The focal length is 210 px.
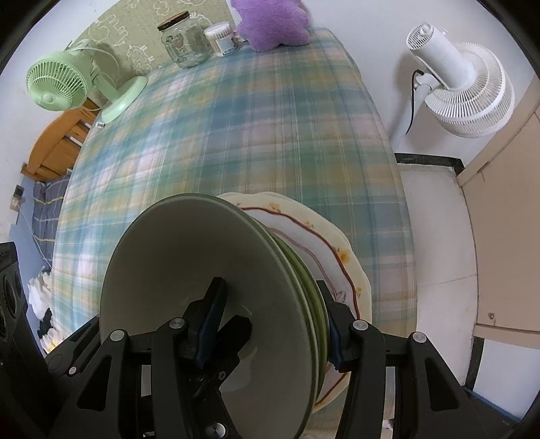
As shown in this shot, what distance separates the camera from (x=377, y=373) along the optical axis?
49 millimetres

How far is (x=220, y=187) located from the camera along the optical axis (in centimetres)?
23.0

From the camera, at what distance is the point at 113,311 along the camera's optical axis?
0.310ft

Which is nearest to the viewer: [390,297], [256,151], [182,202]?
[182,202]

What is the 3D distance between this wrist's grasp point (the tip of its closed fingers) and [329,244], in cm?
5.0

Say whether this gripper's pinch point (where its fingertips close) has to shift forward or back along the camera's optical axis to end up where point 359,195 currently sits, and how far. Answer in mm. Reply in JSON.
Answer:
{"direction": "forward", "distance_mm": 64}

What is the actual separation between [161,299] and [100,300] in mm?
242

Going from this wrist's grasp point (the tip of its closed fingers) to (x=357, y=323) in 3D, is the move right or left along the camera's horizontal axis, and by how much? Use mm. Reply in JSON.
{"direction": "right", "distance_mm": 36}

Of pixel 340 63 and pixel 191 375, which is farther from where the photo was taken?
pixel 340 63

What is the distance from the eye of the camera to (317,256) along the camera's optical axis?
140 millimetres

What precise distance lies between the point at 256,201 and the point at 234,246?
0.075m

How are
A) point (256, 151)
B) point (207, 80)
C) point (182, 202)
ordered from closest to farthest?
point (182, 202) → point (256, 151) → point (207, 80)

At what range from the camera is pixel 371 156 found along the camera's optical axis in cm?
20.0

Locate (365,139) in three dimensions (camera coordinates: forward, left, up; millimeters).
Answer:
(207, -113, 107)

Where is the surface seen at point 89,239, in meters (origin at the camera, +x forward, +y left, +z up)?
(0.273, 0.323, -0.015)

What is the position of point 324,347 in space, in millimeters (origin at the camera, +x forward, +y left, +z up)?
(68, -21, -44)

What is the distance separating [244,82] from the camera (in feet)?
0.902

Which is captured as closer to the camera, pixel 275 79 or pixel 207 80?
pixel 275 79

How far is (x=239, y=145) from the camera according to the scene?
0.240m

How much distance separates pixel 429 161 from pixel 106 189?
1.325 meters

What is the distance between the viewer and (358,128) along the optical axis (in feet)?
0.696

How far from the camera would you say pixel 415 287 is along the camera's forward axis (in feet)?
0.530

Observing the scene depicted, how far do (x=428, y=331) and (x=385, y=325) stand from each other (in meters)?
0.926

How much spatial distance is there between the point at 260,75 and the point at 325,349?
1.201 ft

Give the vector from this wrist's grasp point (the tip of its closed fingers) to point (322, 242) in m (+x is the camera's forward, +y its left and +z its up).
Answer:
(0.011, -0.036, 0.029)

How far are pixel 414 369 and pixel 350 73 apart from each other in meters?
0.362
